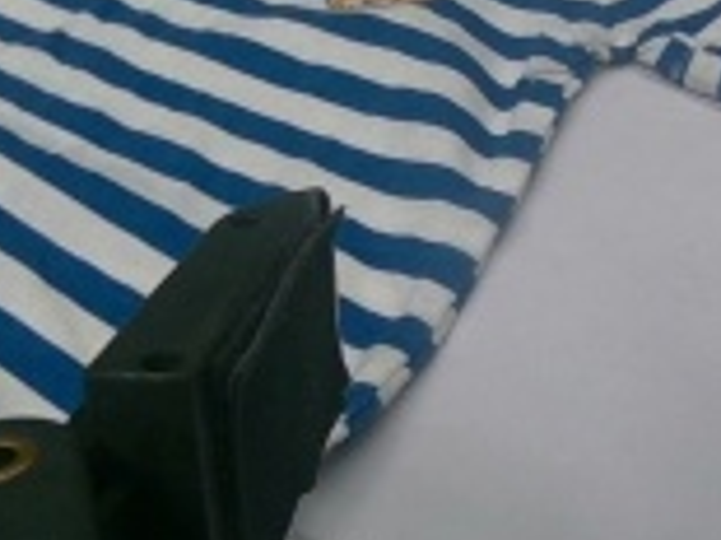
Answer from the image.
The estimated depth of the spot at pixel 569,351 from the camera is 18.1 centimeters.
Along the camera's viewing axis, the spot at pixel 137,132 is 25.0 centimeters out.
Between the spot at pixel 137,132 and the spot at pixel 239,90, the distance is 2.6 centimeters.
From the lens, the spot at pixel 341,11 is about 26.7 centimeters away.
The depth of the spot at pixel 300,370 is 9.2 centimeters.
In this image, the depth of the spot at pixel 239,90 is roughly 25.3 centimeters.
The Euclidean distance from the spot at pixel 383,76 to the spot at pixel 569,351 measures 9.1 centimeters.
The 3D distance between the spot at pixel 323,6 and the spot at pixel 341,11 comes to 0.8 centimeters.
